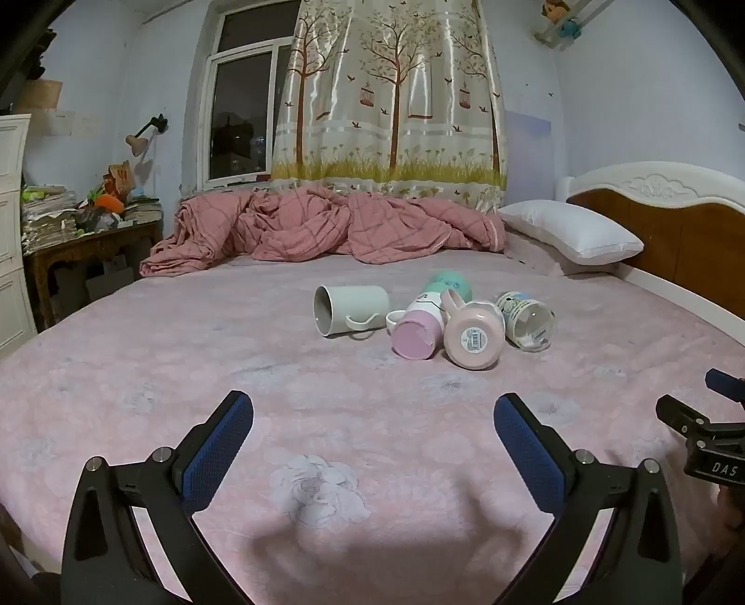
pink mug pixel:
(x=473, y=335)
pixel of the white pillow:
(x=568, y=228)
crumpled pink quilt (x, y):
(x=317, y=228)
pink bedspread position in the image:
(x=186, y=373)
